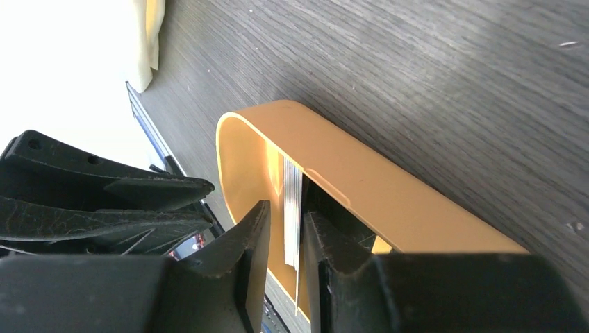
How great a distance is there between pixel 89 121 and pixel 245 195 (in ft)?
1.835

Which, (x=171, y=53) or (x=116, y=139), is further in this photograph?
(x=116, y=139)

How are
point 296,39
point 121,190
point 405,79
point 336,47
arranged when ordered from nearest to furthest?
point 405,79, point 336,47, point 296,39, point 121,190

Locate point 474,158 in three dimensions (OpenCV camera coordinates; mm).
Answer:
(66, -4, 108)

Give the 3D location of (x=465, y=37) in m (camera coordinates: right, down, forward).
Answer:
(0.057, -0.043, 0.096)

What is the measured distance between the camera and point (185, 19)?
0.268 m

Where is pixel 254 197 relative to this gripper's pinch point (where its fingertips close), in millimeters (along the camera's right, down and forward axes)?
(-23, 2, 69)

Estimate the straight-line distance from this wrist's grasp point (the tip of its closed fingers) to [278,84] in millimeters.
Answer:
82

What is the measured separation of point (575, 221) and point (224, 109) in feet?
0.789

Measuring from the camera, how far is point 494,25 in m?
0.089

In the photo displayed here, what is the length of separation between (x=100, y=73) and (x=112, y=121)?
11.6 centimetres

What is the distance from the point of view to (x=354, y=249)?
0.086m

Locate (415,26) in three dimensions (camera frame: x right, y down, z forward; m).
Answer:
(0.045, -0.052, 0.108)

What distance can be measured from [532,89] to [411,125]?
4.2 cm

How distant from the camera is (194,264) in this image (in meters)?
0.069

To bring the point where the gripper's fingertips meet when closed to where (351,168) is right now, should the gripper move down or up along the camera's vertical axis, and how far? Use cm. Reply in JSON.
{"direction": "up", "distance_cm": 1.9}

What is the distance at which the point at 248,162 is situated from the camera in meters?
0.206

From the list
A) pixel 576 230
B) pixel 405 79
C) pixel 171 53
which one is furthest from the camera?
pixel 171 53

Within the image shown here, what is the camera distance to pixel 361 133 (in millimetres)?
147

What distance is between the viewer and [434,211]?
0.107m

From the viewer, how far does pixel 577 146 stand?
3.30 inches

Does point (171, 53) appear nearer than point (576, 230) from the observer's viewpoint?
No

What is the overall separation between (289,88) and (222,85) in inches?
3.70

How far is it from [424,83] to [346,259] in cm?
7.5

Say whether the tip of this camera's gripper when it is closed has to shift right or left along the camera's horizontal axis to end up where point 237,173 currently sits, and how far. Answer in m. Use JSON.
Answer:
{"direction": "left", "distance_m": 0.034}

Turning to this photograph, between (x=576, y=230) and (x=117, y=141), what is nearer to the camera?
(x=576, y=230)

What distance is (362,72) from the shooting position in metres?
0.133
